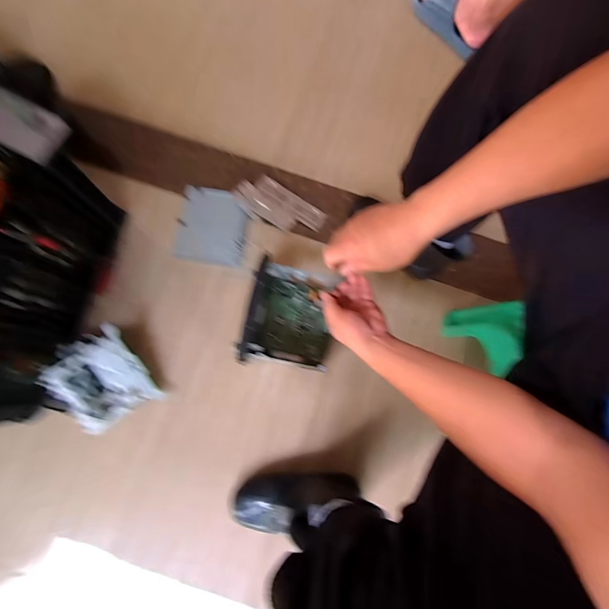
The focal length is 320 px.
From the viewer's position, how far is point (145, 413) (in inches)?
25.41

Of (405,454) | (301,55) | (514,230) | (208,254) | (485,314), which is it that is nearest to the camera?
(514,230)

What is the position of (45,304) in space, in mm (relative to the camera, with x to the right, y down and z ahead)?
(-482, 0, 586)

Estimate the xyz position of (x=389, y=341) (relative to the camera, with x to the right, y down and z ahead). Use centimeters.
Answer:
(12.1, 5.3, 45.1)

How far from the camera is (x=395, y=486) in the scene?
63.2 centimetres

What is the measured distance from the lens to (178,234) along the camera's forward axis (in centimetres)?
73.7

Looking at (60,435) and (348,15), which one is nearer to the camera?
(60,435)

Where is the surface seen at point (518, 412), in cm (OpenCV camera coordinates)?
(21.2, 10.6, 31.1)

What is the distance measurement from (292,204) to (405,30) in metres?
0.748

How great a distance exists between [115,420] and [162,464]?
13.0cm

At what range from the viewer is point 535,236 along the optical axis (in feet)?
1.328

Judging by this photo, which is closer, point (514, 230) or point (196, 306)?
point (514, 230)

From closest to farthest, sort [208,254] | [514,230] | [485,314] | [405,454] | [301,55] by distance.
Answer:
[514,230]
[485,314]
[405,454]
[208,254]
[301,55]

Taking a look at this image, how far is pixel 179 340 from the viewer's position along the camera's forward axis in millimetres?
694

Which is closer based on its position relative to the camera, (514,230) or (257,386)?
(514,230)

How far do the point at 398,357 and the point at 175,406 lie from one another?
48.6 centimetres

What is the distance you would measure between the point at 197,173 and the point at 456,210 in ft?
2.214

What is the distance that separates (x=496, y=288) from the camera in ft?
2.419

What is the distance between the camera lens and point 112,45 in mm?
920

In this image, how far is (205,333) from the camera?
27.89 inches

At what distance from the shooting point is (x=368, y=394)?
668 millimetres

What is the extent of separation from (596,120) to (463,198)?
0.106 meters

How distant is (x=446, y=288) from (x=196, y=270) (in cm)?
58.4
